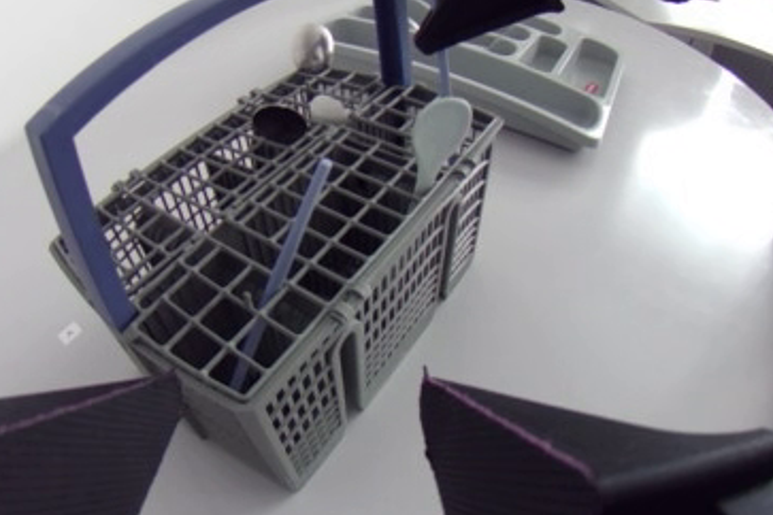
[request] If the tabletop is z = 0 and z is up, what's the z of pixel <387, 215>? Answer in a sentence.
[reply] Pixel <387, 215> is 11.7 centimetres above the tabletop.
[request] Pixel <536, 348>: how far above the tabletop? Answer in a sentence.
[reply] Pixel <536, 348> is 0.0 centimetres above the tabletop.
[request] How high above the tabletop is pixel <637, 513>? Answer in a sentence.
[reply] Pixel <637, 513> is 21.3 centimetres above the tabletop.
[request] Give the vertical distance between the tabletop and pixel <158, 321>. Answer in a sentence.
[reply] Measured up from the tabletop, pixel <158, 321> is at 11.8 centimetres.
